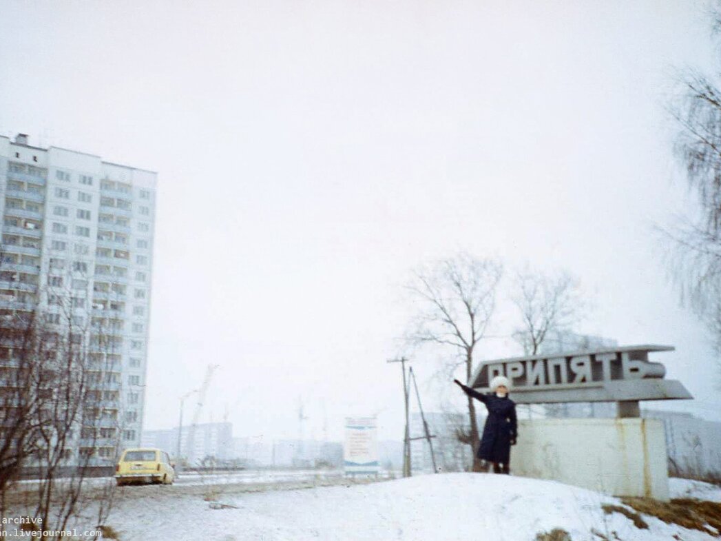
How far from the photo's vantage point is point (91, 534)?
6.24 meters

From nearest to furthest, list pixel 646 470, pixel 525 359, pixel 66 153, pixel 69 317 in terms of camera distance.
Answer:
pixel 69 317, pixel 646 470, pixel 525 359, pixel 66 153

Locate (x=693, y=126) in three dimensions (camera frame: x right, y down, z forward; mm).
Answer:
(5351, -2311, 10123)

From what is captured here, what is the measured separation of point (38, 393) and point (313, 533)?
3246 millimetres

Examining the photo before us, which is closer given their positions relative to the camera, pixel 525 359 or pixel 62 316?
pixel 62 316

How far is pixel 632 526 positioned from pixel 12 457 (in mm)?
7164

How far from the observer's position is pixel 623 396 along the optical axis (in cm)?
1056

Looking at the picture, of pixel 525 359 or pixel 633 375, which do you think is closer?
pixel 633 375

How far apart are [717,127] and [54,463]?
33.3 feet

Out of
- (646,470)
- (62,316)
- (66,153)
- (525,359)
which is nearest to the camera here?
(62,316)

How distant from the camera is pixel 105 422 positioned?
6253 millimetres

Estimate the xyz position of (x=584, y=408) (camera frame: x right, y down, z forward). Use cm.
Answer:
(1769, 1089, 4973)

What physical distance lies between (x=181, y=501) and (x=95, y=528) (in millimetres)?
2239

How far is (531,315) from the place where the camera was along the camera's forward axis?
2959 centimetres

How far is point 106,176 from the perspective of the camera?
73.3ft

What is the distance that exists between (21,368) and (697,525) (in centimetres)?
852

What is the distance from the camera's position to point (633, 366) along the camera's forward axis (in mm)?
10590

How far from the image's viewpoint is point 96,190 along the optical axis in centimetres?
1651

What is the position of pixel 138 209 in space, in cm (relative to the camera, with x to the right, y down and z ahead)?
(-903, -247, 2540)

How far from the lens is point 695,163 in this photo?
10076 millimetres

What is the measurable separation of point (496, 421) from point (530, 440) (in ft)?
4.27

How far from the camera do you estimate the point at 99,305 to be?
24.1 feet

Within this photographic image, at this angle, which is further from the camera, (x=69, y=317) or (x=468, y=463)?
(x=468, y=463)
